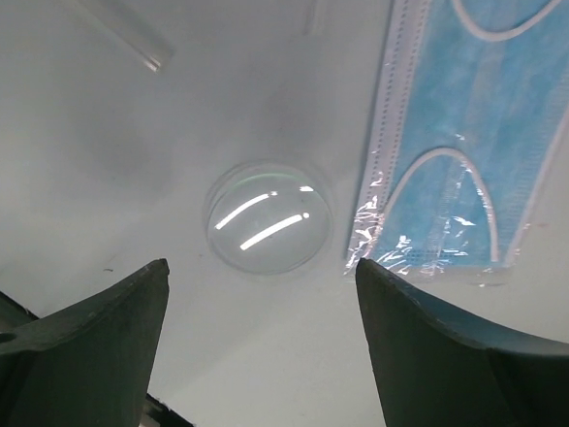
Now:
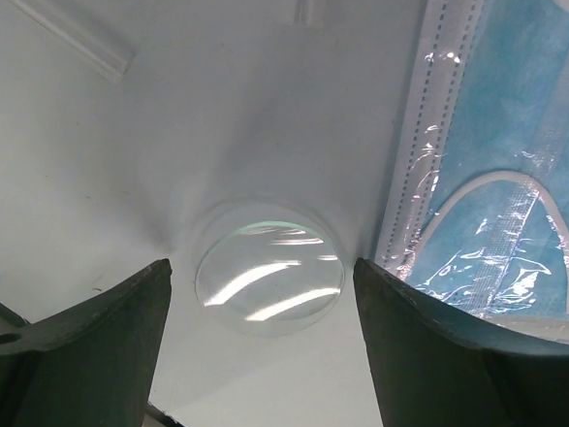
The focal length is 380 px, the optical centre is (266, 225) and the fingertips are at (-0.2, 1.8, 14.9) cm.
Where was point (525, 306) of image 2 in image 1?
[463, 257]
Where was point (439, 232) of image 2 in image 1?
[401, 198]
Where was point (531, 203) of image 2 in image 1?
[463, 172]
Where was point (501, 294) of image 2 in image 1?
[446, 249]
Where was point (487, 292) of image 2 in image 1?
[436, 247]
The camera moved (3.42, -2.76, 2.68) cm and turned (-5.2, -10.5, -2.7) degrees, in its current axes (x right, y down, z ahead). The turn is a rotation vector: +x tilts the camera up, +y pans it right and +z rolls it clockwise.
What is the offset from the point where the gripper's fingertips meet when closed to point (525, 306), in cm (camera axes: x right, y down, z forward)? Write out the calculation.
In image 1: (463, 257)
Lens distortion: small
Without the rotation = (463, 257) rotated by (5.2, 10.5, 2.7) degrees = (559, 236)
Disparity in y = 236 - 306 = -70 px
Pixels from centre = 236 - 225 = 11 px
Depth = (focal length × move down - pixels from centre × move ahead) / disparity = (380 × (-2.76) - 11 × 2.68) / (-70) = (-1048.8 - 29.48) / (-70) = -1078.28 / (-70) = 15.4 cm
Right of the camera ≈ 10.7 cm
Down from the camera ≈ 3.3 cm
Offset = (right, down, depth) - fingertips = (10.7, 3.3, 15.4) - (-0.2, 1.8, 14.9) = (10.9, 1.5, 0.5) cm
Between the fingers? no
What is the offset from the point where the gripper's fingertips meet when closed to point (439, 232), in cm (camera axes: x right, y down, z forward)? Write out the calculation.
In image 1: (401, 198)
Lens distortion: small
Without the rotation = (401, 198) rotated by (5.2, 10.5, 2.7) degrees = (490, 168)
Disparity in y = 168 - 232 = -64 px
Pixels from centre = 168 - 225 = -57 px
Depth = (focal length × move down - pixels from centre × move ahead) / disparity = (380 × (-2.76) - (-57) × 2.68) / (-64) = (-1048.8 - (-152.76)) / (-64) = -896.04 / (-64) = 14.0 cm
Right of the camera = (x - centre x) × depth / focal length = (439 - 266) × 14.0 / 380 = 6.4 cm
Down from the camera = (y - centre y) × depth / focal length = (232 - 225) × 14.0 / 380 = 0.3 cm
Offset = (right, down, depth) - fingertips = (6.4, 0.3, 14.0) - (-0.2, 1.8, 14.9) = (6.6, -1.5, -0.9) cm
Between the fingers? no
